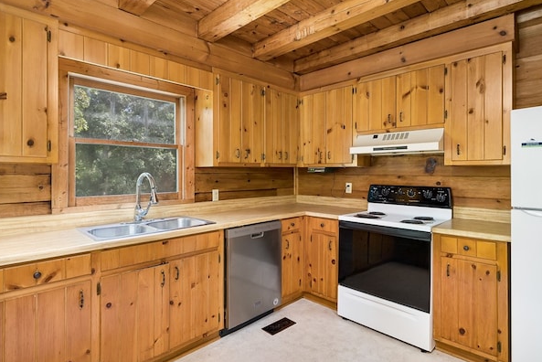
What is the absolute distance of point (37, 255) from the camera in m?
1.49

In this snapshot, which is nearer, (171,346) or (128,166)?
(171,346)

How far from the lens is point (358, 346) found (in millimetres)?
2310

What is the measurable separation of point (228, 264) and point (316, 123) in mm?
1861

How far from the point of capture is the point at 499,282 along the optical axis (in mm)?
1998

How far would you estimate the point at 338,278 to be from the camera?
2.77m

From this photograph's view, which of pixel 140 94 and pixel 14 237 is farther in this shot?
pixel 140 94

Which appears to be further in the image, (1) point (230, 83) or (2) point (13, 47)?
(1) point (230, 83)

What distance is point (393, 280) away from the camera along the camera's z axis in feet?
7.90

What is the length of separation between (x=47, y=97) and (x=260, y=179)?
2.18m

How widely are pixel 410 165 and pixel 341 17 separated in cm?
152

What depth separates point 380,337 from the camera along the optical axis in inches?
96.0

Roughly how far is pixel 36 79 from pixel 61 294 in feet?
4.12

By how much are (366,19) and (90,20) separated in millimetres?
2003

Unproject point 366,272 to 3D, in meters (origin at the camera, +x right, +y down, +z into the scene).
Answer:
(0.81, 0.78, 2.56)

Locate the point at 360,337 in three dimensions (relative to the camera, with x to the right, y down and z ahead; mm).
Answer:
(722, 1266, 2436)

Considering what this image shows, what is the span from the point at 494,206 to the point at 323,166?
1552 mm

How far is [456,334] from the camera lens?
2169 millimetres

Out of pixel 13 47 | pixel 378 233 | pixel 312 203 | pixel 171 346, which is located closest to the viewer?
pixel 13 47

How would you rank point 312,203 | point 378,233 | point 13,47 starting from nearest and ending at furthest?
point 13,47
point 378,233
point 312,203

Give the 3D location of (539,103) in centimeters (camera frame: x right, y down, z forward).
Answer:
(202, -58, 228)

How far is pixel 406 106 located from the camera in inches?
106

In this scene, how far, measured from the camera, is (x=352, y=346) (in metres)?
2.32
